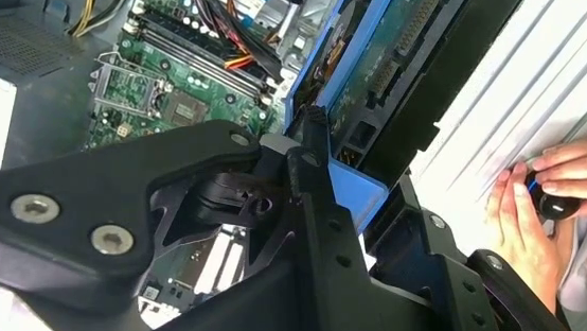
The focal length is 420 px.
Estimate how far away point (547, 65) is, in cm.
44.3
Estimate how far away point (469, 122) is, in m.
0.475
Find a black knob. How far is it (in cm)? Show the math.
Location: (553, 208)
Endpoints: (526, 187), (572, 215)
Size in the image = √((572 − 526)² + (215 − 187)²) = 54 px
Real size ≈ 5.7 cm
Distance from the camera = focal length × real size / size in the image = 420 × 5.7 / 54 = 44.3 cm
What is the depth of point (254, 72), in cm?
41.8
